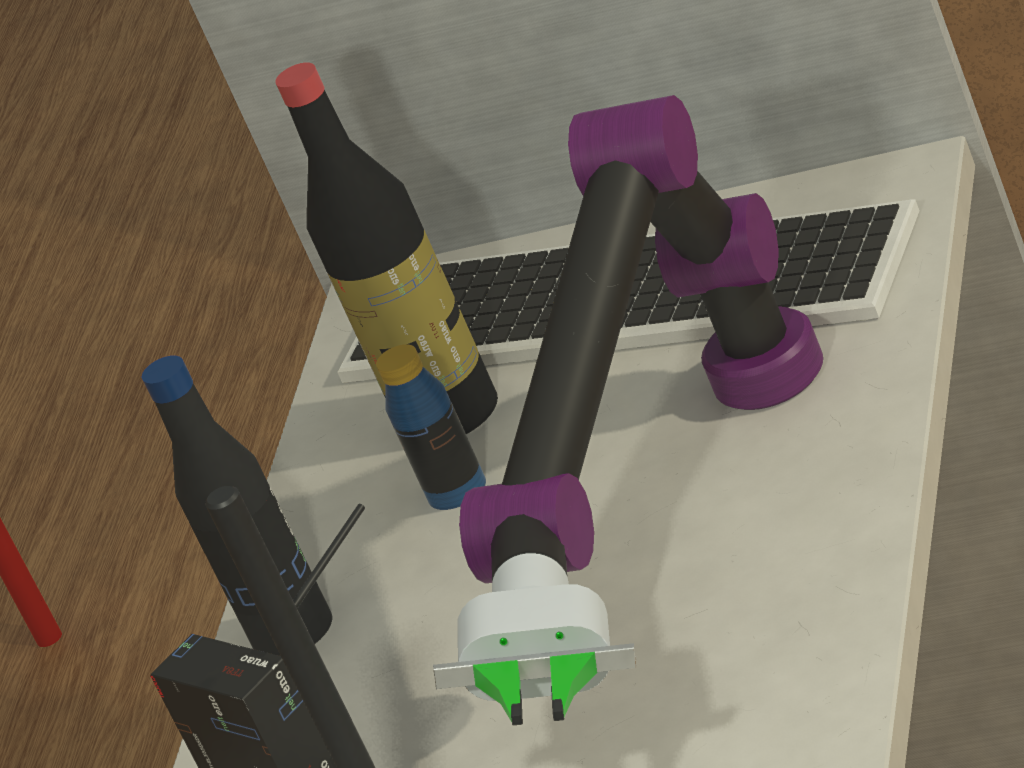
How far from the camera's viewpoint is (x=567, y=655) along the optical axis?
253.1 cm

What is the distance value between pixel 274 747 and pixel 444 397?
1.380 feet

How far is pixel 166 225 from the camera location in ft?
16.275

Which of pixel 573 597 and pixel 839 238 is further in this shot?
pixel 839 238

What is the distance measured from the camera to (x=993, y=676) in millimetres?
3430

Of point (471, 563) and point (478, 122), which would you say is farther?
point (478, 122)

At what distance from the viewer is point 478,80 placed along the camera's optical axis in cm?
316.3

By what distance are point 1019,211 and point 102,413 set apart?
1122mm

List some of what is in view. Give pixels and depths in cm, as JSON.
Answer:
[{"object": "bottle", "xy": [235, 466], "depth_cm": 281.9}]

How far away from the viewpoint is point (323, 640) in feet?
9.481

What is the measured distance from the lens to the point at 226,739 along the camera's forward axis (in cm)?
260.7

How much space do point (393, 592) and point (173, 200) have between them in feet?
7.068

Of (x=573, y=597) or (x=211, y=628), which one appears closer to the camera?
(x=573, y=597)

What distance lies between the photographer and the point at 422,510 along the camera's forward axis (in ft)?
9.768

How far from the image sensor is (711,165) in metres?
3.176

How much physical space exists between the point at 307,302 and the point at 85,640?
572mm

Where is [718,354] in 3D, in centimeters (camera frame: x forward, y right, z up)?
(293.7, 14.5, 2.1)

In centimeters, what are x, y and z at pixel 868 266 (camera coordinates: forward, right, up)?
(299.4, 25.4, 8.4)
